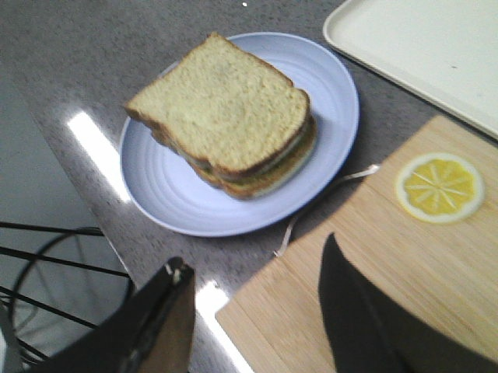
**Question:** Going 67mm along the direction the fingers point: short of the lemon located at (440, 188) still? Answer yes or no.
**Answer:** yes

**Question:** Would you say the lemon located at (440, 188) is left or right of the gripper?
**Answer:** Right for the lemon located at (440, 188).

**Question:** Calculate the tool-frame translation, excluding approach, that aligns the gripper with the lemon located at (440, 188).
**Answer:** The gripper should go 135mm to the right and 34mm down.

